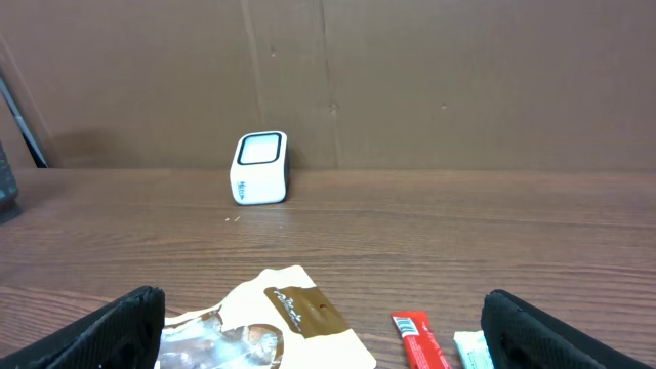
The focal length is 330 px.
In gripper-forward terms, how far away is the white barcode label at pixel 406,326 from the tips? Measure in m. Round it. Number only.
0.15
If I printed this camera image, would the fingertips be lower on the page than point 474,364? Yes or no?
no
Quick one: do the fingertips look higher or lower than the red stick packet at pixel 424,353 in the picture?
higher
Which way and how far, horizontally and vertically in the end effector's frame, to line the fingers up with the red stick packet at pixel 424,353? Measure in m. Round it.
0.08 right and 0.16 down
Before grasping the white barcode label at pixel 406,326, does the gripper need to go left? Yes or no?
no
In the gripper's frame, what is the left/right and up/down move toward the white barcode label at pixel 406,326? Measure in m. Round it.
0.07 right and 0.17 down
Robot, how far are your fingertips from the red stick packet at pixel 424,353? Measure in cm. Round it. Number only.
21
